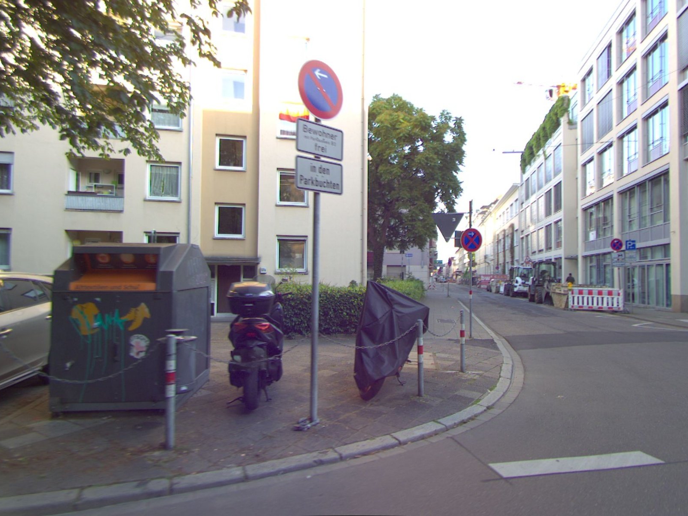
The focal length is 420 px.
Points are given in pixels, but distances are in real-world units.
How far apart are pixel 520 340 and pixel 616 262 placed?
13882mm

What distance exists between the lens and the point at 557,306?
19.7 meters

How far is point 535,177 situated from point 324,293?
4146 cm

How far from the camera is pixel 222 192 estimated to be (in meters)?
17.9

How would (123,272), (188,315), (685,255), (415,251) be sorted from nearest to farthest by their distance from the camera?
(123,272), (188,315), (685,255), (415,251)

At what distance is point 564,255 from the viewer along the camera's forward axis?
115ft

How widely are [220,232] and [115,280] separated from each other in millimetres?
13906

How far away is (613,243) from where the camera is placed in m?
20.3

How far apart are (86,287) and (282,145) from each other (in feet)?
8.11

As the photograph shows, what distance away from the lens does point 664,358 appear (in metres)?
7.52

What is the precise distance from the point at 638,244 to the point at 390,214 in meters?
17.4

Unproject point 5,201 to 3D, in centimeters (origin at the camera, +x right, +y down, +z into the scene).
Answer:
(-1265, -205, 1625)

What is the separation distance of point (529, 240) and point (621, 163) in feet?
79.5

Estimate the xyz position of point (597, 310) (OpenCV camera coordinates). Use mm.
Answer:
(10901, 2167, 17840)

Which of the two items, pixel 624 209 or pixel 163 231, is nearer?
pixel 163 231

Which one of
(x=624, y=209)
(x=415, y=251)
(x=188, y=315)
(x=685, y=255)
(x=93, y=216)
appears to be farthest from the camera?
(x=415, y=251)

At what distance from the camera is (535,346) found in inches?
352

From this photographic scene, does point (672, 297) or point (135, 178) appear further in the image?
point (672, 297)

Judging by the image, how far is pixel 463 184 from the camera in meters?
30.7

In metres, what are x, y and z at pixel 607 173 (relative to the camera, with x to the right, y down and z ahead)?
(16.68, -5.10, 26.31)

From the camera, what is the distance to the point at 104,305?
4403 mm

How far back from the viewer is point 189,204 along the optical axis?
17.4 meters
